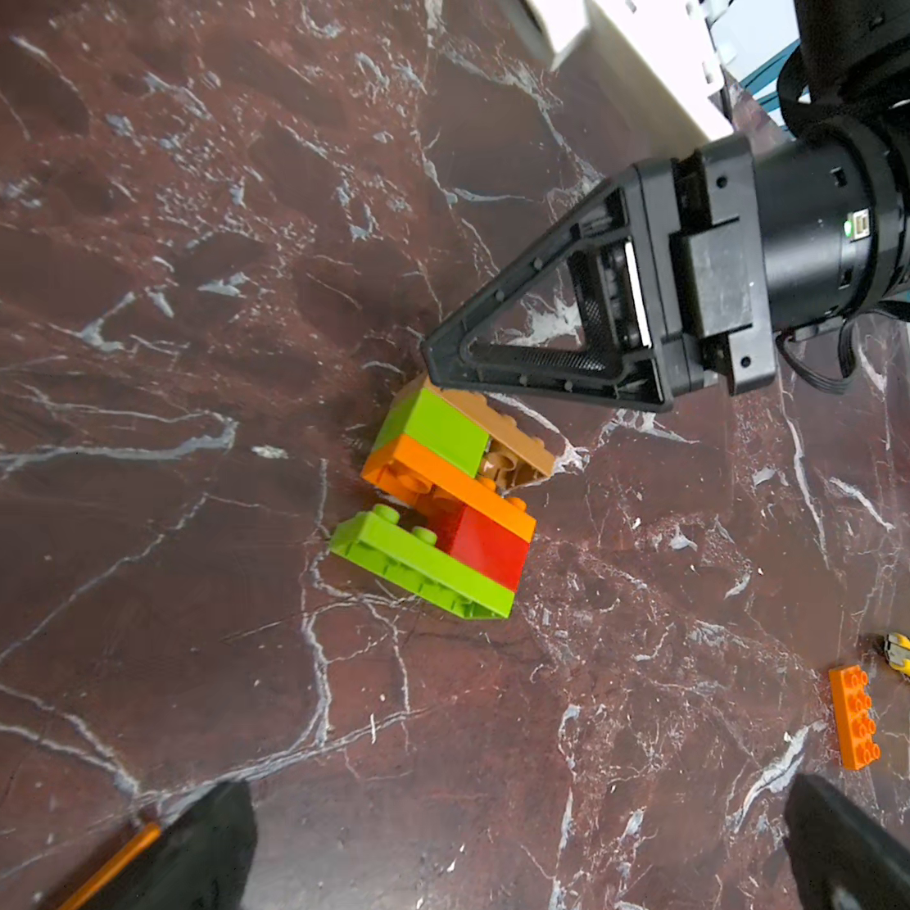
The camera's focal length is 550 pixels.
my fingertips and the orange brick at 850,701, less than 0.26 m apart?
No
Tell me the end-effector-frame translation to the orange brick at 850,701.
0.241 m to the right; 0.219 m down; 0.228 m forward
